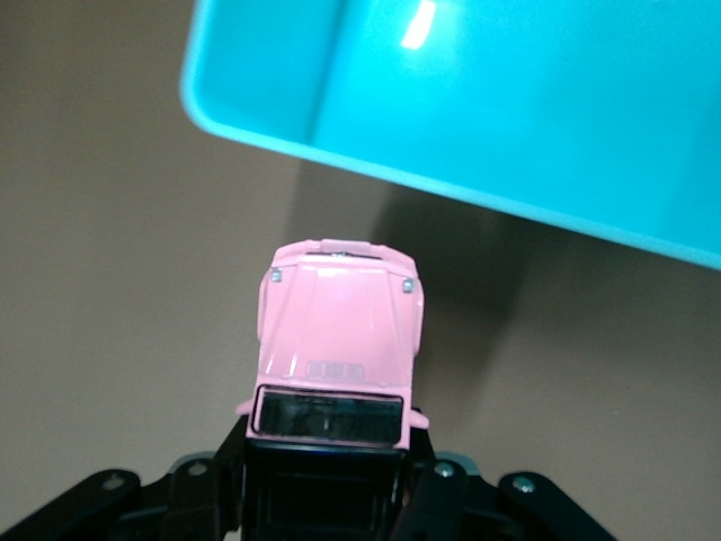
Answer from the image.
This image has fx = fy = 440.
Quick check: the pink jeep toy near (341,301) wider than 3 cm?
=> Yes
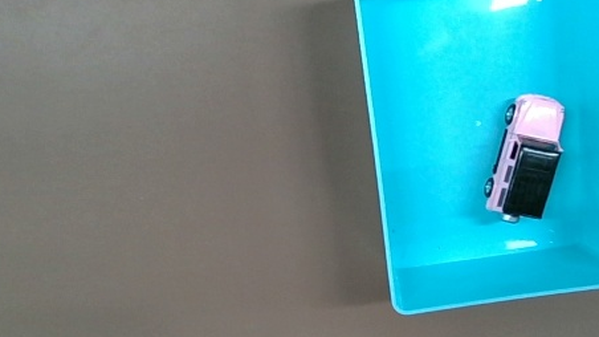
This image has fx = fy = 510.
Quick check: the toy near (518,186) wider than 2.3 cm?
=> Yes
